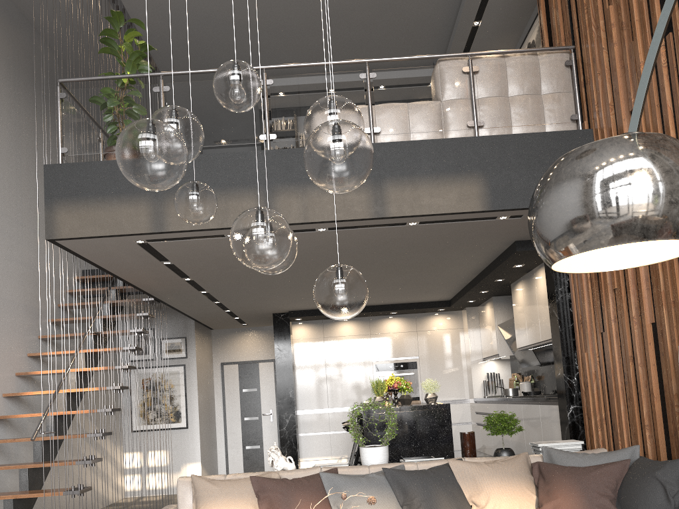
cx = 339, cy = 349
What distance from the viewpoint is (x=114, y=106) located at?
183 inches

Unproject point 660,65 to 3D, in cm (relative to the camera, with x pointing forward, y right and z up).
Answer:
(359, 198, 175)

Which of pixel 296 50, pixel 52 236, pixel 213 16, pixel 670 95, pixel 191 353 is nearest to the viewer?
pixel 670 95

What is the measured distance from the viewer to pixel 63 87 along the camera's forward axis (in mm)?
4758

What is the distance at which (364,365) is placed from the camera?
914 centimetres

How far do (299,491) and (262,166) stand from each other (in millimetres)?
2515

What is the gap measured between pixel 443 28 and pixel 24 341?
638cm

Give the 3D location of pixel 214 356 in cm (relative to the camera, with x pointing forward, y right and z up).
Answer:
(1023, -220, -14)

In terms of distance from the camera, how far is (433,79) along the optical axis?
15.3ft

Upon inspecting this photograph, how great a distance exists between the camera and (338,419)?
9.06 meters

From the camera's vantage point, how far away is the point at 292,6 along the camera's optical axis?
690 cm

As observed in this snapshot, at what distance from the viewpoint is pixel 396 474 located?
365 centimetres

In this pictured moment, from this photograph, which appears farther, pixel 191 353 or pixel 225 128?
pixel 191 353

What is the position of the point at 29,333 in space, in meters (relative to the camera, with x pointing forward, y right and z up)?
(6.40, -3.42, 0.17)

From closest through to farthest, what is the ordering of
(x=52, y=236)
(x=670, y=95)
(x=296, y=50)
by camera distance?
(x=670, y=95) < (x=52, y=236) < (x=296, y=50)

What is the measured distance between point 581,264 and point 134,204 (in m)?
4.00

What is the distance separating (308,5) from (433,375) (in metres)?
5.35

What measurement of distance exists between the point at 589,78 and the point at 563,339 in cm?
214

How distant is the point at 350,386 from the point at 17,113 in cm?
560

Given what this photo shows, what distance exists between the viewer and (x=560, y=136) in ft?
14.9

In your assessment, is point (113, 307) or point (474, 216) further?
point (113, 307)

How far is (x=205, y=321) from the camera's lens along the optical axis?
926 centimetres

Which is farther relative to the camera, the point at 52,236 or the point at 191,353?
the point at 191,353
